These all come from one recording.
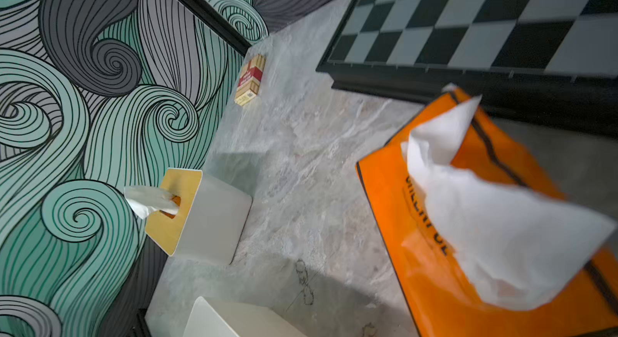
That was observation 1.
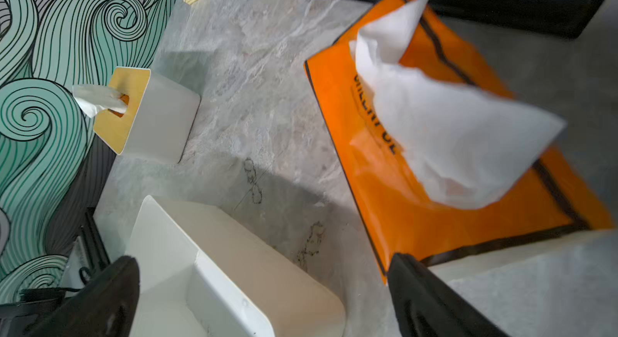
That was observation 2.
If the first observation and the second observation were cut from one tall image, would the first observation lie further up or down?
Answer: Up
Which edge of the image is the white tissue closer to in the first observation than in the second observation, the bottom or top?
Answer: Bottom
